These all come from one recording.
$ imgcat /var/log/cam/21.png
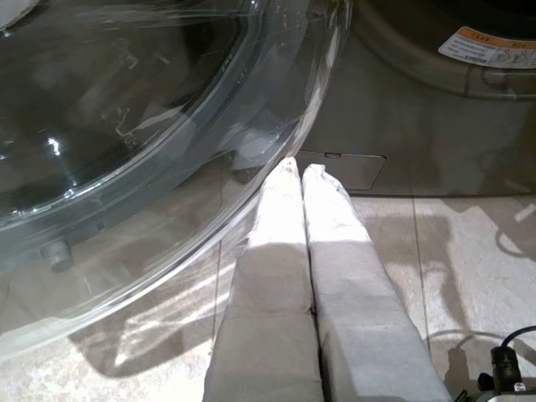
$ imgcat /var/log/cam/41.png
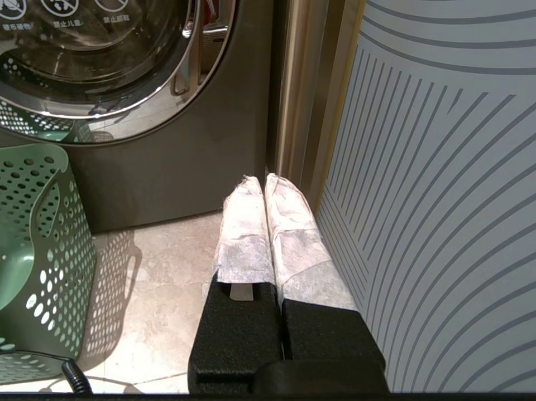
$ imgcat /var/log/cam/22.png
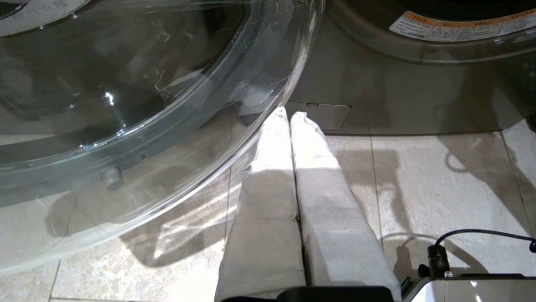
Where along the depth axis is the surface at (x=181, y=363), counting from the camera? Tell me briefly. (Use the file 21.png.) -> Somewhere near 26.5 inches.
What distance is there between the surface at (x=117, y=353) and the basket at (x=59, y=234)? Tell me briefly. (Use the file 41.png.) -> Close to 11.0 inches.
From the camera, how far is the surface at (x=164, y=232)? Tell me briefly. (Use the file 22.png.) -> About 27.4 inches from the camera.
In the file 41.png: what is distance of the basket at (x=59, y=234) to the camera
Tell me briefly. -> 23.4 inches.
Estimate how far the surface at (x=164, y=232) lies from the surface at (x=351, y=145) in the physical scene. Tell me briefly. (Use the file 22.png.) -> About 18.5 inches apart.
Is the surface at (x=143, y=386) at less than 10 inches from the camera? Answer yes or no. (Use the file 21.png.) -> no
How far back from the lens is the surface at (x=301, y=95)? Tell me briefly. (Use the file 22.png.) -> Around 25.3 inches.
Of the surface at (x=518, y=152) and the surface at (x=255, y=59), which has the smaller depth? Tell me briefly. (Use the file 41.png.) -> The surface at (x=518, y=152), by the look of it.
